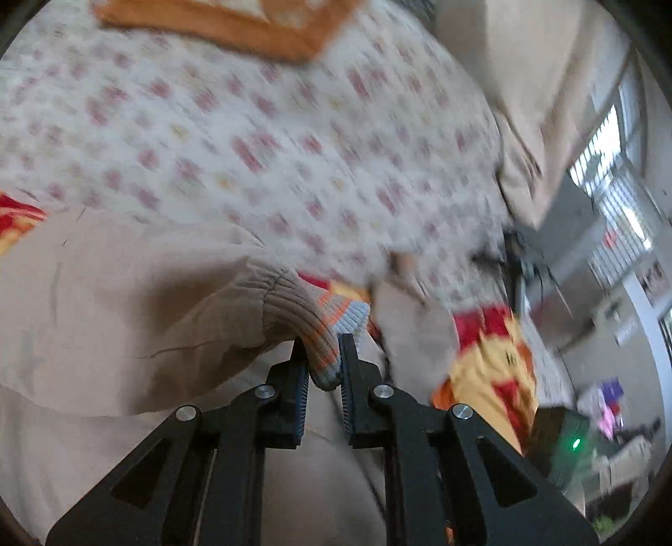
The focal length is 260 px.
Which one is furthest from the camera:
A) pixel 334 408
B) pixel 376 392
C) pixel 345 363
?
pixel 334 408

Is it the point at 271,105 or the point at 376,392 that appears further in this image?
the point at 271,105

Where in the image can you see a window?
(609, 168)

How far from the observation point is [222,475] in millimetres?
44

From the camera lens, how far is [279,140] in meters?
0.31

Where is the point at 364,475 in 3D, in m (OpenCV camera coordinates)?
(0.040, 0.198, 0.197)

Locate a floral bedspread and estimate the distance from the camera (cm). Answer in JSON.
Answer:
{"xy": [252, 139], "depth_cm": 29.3}

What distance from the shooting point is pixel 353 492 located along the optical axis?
0.594 feet

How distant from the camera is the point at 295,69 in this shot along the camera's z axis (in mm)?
274

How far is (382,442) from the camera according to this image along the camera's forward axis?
0.07 m

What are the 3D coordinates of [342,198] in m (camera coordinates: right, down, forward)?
(0.026, -0.111, 0.365)

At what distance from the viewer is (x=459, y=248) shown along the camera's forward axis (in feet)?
1.65

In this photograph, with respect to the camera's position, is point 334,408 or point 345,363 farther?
point 334,408

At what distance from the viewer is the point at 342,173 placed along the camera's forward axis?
361mm

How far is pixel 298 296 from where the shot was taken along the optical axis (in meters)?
0.10

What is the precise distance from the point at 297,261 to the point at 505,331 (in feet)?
1.40

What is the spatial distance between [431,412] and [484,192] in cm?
59.4

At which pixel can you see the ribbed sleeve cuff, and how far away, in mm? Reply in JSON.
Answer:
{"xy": [311, 319], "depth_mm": 100}

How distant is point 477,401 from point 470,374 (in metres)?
0.05

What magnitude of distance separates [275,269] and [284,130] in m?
0.29
